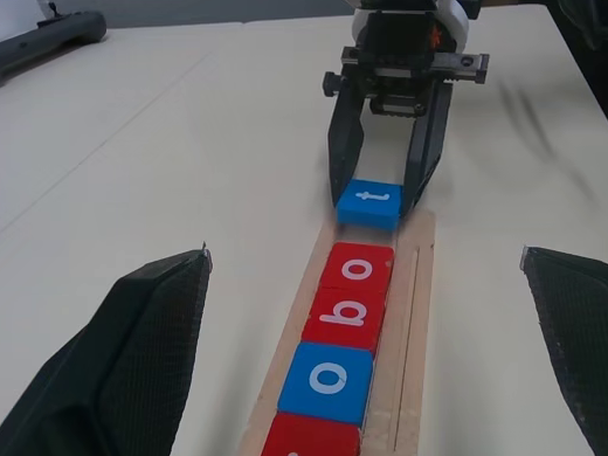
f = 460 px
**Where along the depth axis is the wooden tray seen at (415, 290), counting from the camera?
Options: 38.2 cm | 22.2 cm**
22.2 cm

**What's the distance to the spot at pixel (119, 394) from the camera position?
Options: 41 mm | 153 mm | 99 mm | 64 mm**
64 mm

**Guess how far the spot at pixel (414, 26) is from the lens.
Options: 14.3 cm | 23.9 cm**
23.9 cm

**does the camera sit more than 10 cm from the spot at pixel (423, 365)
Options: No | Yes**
Yes

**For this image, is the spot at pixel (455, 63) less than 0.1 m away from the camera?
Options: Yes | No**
No

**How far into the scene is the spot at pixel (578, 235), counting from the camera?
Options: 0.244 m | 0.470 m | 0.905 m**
0.244 m

